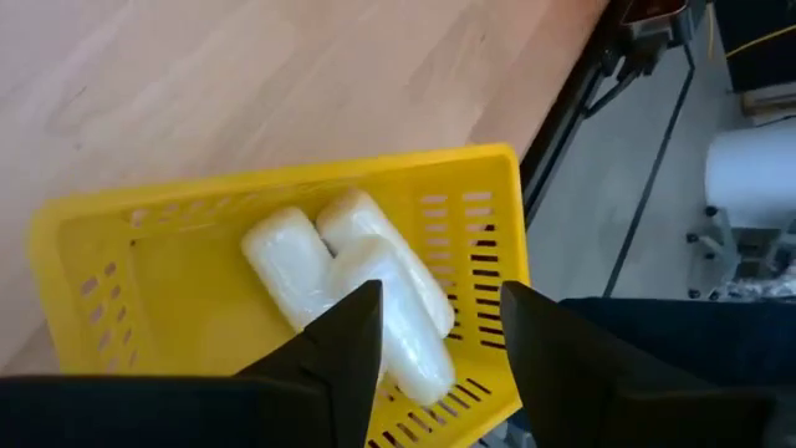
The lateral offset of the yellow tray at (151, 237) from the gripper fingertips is 0.102 m to the left.
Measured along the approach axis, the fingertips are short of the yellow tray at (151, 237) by 0.040 m.
